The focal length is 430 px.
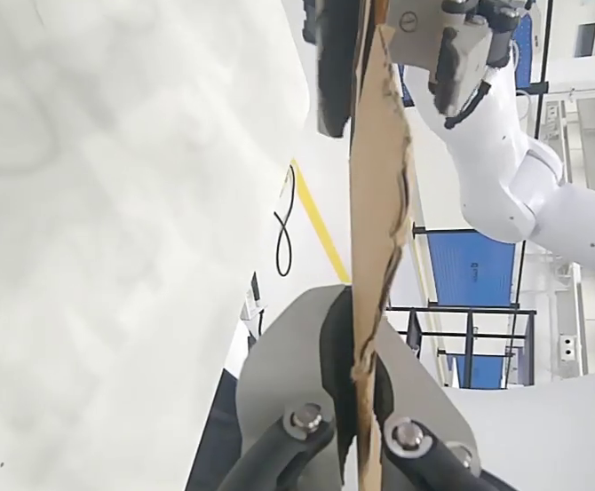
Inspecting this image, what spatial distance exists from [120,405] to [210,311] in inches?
5.26

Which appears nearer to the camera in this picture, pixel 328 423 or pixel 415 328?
pixel 328 423

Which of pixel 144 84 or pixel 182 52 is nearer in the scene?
pixel 144 84

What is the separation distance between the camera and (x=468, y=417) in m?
0.430

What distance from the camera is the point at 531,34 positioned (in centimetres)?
272.2

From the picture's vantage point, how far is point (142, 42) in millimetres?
368

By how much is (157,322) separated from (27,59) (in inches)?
7.60

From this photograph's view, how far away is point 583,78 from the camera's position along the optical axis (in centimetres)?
499.5

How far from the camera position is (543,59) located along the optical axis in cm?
280.8

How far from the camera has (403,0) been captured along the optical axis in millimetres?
212

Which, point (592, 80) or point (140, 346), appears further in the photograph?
point (592, 80)

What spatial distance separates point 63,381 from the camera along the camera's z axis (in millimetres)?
279

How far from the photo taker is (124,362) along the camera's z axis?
0.327 meters

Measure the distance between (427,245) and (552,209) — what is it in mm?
3915

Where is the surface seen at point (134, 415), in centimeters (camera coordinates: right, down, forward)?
(-12.7, 13.1, 33.0)

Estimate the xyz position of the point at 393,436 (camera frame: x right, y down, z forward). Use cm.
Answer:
(1.9, 3.8, 7.8)

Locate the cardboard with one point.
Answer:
(376, 204)

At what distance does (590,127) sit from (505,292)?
10.118ft
